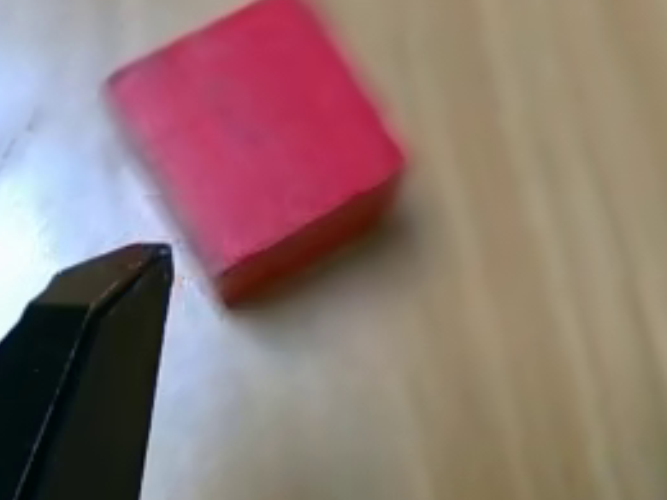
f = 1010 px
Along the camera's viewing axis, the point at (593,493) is 19.2 cm out.
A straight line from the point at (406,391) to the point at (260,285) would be 3.4 cm long.
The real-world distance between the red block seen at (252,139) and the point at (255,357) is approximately 4.4 cm.
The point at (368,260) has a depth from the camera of 20.1 cm.
